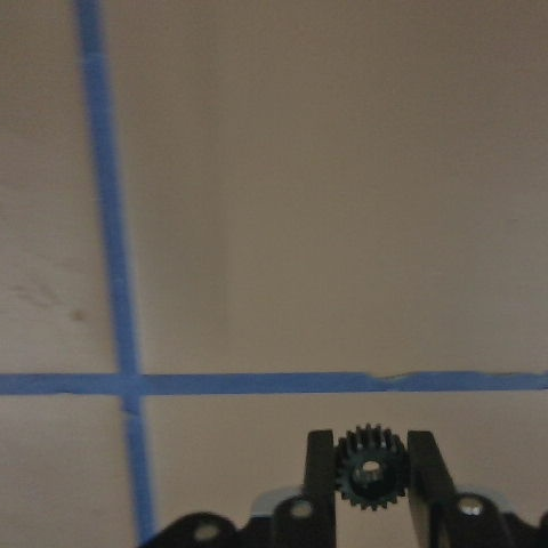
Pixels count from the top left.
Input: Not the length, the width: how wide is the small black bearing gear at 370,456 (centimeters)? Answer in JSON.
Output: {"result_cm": 1.8}
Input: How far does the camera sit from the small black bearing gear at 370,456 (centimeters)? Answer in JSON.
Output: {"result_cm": 13.9}
